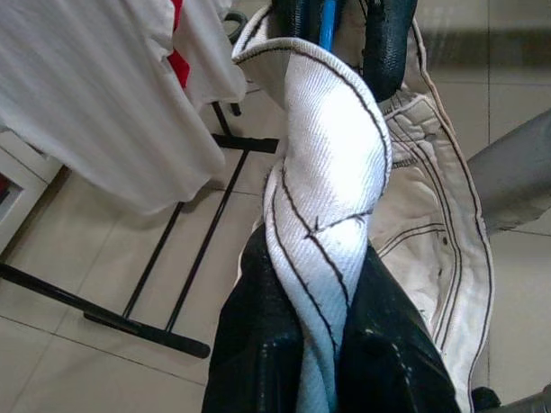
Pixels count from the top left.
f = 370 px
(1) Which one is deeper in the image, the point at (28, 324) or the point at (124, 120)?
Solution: the point at (28, 324)
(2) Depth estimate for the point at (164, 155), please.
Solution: 0.829 m
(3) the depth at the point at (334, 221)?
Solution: 0.061 m
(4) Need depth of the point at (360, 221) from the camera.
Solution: 0.061 m
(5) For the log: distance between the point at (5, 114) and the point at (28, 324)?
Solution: 0.664 m
